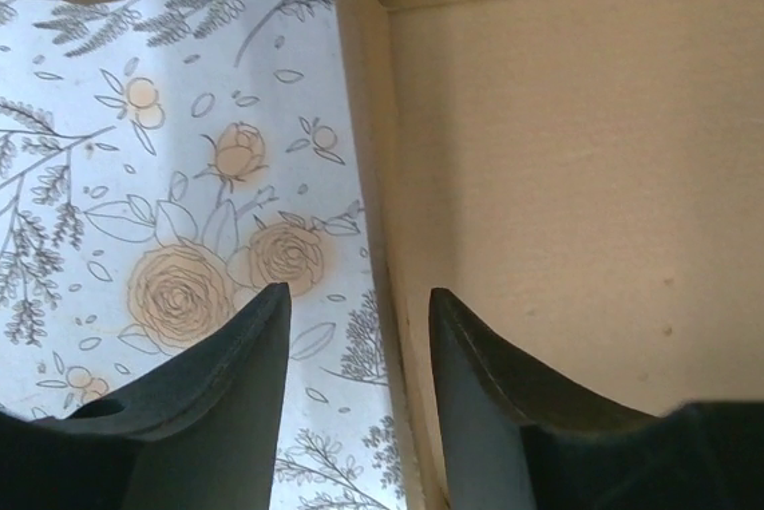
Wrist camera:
Q1. The box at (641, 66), relative to the gripper: left side or right side?
A1. right

Q2. If we only count the gripper's forward direction, how far is the box from the fingertips? Roughly is fine. Spell it out.
A2. seven centimetres

